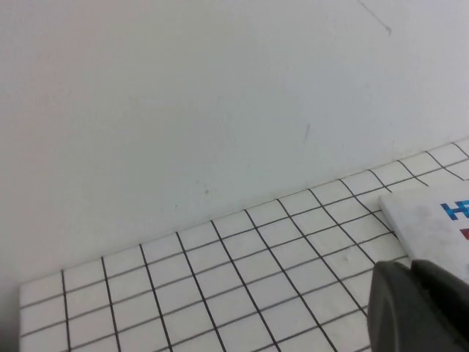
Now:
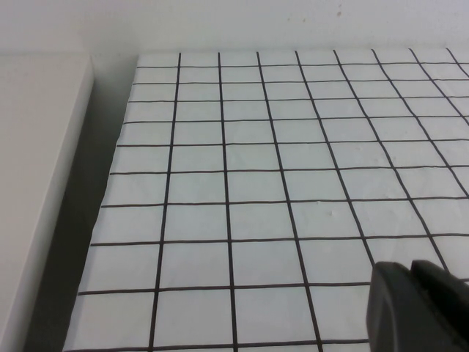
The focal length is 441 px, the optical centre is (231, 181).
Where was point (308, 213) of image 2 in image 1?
out of view
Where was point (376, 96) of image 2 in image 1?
[254, 271]
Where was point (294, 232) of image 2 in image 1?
out of view
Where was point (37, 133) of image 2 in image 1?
out of view
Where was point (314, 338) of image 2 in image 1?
out of view
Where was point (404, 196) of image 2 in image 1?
out of view
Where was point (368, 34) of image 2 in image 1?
[233, 199]
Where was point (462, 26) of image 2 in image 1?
[310, 168]
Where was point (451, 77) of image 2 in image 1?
[314, 224]
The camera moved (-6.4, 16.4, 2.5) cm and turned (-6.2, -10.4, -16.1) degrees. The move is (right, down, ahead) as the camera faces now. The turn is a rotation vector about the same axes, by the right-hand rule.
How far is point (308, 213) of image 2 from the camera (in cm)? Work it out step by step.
Same point in image 1: out of view, so can't triangulate
Depth ≈ 36.1 cm
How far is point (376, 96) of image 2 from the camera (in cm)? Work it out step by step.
Same point in image 1: (254, 271)
Lens distortion: small
Without the rotation = (254, 271) rotated by (6.2, 10.4, 16.1) degrees = (314, 238)
Disparity in y = 238 - 96 = 142 px
Pixels from centre = 238 - 181 = 57 px
Depth = (focal length * move down - pixels from centre * move ahead) / disparity = (441 * 16.4 - 57 * 2.5) / 142 = (7232.4 - 142.5) / 142 = 7089.9 / 142 = 49.9 cm
